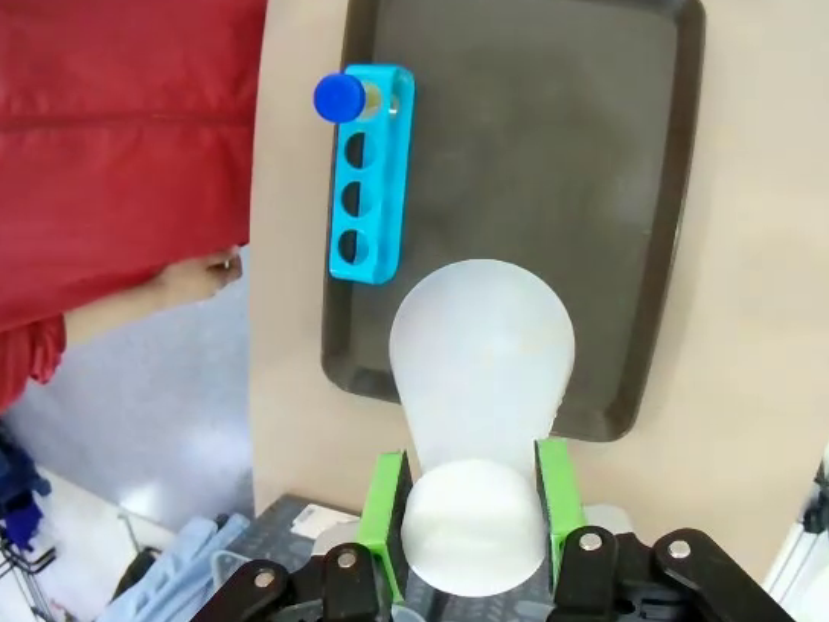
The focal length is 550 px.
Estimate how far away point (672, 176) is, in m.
0.39
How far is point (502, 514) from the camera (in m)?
0.12
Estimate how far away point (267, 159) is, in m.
0.49
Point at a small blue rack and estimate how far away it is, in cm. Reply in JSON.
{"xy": [371, 141], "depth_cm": 40.2}
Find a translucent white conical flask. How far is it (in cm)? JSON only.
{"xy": [483, 331], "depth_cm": 20.1}
